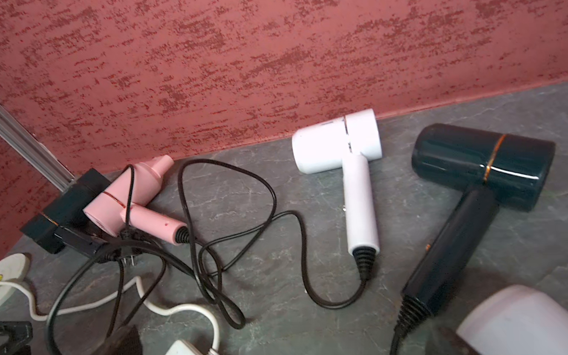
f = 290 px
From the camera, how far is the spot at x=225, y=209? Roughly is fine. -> I'd estimate 46 centimetres.
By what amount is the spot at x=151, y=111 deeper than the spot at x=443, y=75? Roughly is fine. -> Estimated 14 centimetres.
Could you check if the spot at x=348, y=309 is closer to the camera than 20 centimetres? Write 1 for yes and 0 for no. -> 0
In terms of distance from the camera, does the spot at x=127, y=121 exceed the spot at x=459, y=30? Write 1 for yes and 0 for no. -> 1
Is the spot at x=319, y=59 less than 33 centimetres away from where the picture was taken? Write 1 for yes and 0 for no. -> 0
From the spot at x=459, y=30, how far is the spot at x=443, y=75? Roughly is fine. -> Roughly 6 centimetres in a straight line.
